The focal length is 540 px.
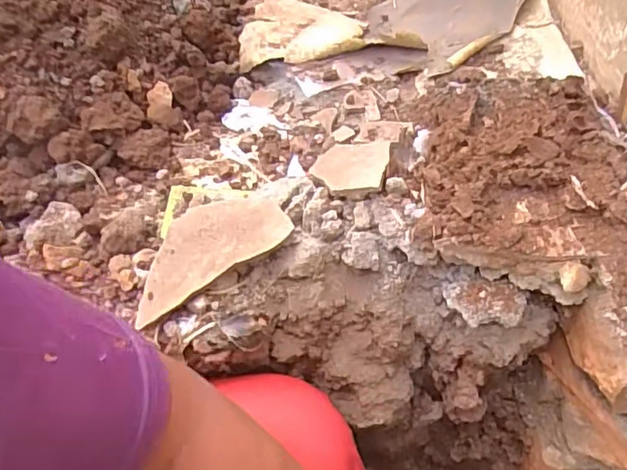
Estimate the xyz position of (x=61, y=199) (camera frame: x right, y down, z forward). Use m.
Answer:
(-0.217, -0.032, 0.492)

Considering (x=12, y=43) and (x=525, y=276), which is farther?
(x=12, y=43)

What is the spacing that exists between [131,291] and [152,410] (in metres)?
0.165

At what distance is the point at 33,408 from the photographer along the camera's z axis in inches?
9.52

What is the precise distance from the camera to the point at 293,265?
425mm

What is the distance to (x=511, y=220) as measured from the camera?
40.1 centimetres

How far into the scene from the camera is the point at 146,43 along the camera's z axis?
1.929 feet

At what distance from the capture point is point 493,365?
42.5 centimetres

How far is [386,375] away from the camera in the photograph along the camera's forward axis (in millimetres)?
456

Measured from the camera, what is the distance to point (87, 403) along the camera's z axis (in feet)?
0.852

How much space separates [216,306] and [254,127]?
0.707 ft

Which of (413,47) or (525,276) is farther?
(413,47)

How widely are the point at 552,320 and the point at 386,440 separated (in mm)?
205

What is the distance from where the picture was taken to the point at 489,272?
0.406 m

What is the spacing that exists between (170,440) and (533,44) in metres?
0.534

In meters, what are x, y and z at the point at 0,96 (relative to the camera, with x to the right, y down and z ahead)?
(-0.275, -0.124, 0.504)

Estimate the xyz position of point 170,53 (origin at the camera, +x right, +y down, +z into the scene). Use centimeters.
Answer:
(-15.0, -19.4, 58.5)

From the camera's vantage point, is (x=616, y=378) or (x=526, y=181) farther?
(x=526, y=181)

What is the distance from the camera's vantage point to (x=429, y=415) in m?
0.488

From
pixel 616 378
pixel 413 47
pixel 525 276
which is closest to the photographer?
pixel 616 378

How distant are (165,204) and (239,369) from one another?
6.42 inches

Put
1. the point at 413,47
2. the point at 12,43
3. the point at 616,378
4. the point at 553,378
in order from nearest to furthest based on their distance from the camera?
the point at 616,378 < the point at 553,378 < the point at 12,43 < the point at 413,47

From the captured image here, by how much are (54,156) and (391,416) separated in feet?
1.230
